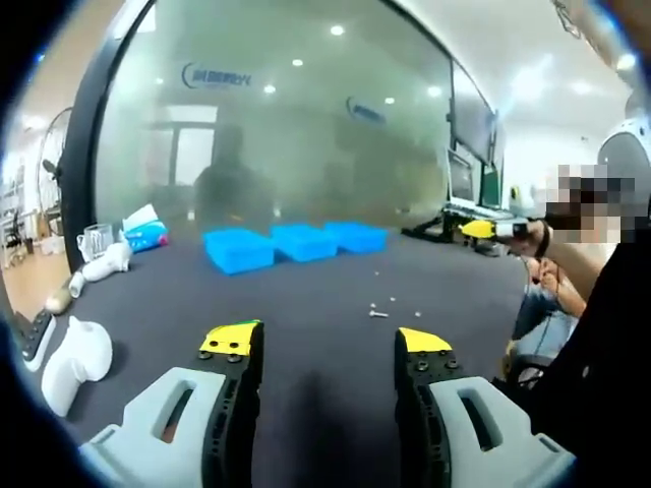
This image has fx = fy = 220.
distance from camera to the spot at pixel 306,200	0.767 m
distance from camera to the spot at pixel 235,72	0.504 m
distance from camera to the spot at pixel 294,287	0.378 m
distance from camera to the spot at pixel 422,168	1.089 m
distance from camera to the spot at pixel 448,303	0.314 m
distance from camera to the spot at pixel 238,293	0.337 m
